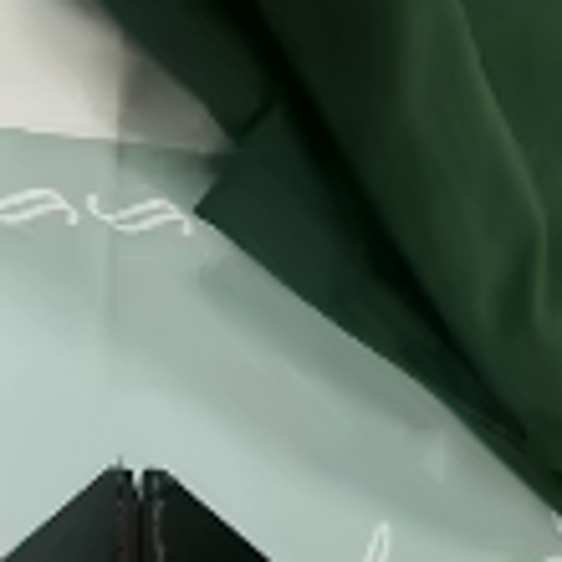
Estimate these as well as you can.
- depth of the spot at (x=431, y=549): 39.1cm
- depth of the spot at (x=309, y=63): 34.0cm
- depth of the spot at (x=523, y=360): 38.6cm
- depth of the spot at (x=252, y=125): 34.1cm
